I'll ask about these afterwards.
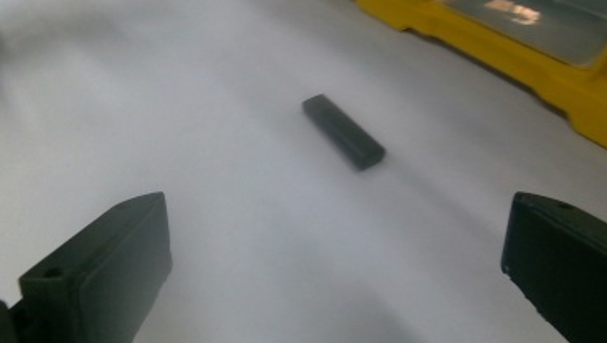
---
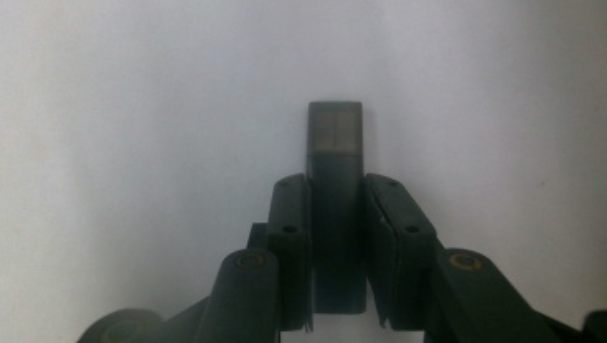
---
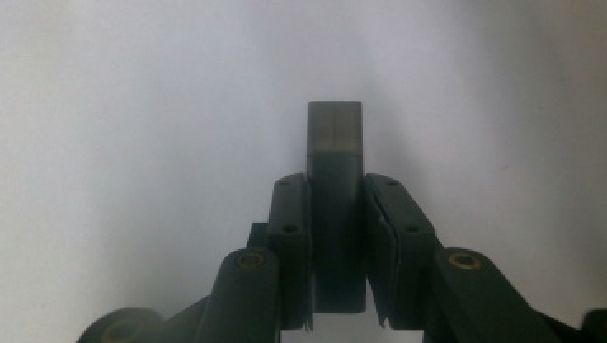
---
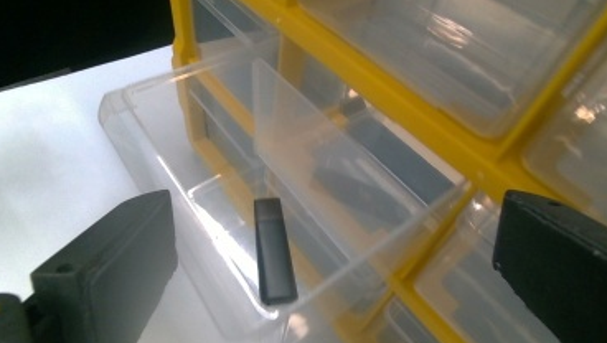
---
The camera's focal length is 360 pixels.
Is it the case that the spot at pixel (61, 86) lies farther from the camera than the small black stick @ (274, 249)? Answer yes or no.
Yes.

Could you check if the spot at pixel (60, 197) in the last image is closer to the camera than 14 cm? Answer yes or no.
No.

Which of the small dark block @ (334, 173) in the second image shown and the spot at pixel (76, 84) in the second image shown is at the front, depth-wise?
small dark block @ (334, 173) in the second image shown

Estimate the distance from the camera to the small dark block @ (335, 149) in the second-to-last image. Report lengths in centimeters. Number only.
9.1

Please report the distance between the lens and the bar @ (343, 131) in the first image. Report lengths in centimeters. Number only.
20.6

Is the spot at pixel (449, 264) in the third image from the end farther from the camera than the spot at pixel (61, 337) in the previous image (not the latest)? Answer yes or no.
No.

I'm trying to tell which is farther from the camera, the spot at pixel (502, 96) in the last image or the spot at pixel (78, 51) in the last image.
spot at pixel (78, 51) in the last image

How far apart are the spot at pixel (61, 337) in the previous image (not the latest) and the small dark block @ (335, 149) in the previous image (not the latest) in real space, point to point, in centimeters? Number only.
13.0

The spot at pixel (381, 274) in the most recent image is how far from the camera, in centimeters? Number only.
18.7

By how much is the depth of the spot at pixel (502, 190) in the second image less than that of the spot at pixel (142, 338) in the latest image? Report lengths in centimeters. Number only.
15.8

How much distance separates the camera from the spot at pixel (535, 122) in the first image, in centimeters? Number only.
20.8

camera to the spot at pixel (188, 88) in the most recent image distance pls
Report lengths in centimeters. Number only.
17.4

